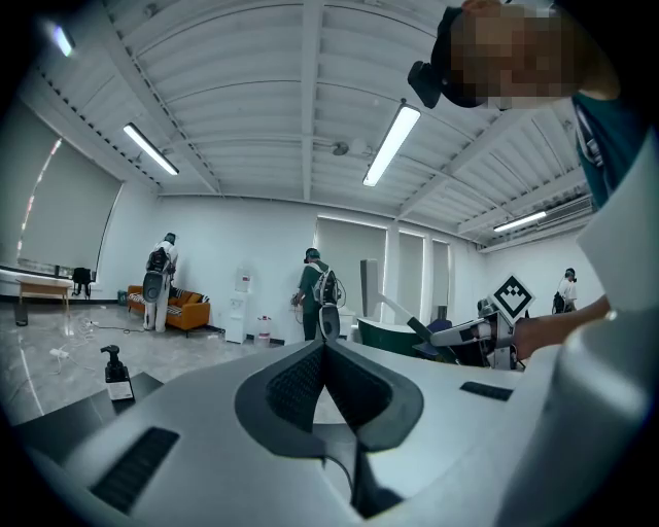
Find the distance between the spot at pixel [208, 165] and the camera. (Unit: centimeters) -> 211.9
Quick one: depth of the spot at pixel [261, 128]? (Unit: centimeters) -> 151.9
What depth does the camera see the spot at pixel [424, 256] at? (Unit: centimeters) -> 346.5
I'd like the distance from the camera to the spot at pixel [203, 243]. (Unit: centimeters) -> 272.2
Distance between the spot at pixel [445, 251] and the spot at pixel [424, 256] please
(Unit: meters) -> 0.757
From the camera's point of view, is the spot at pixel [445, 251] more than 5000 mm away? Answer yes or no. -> No.
